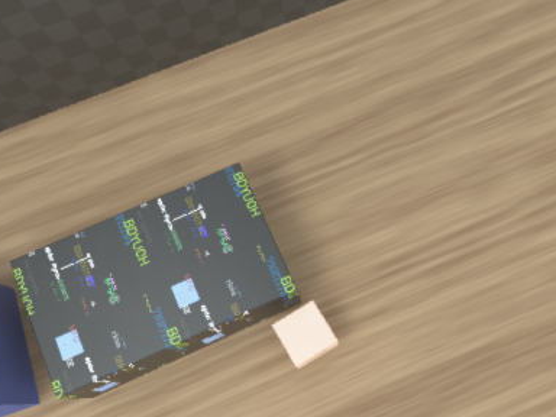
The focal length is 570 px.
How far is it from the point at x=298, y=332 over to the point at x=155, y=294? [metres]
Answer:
0.084 m.
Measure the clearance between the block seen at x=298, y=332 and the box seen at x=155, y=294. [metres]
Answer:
0.006 m.
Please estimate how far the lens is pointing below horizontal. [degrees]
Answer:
71°.
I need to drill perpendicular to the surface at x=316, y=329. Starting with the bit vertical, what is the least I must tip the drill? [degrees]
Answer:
0°.
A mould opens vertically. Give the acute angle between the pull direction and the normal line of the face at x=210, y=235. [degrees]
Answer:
0°.
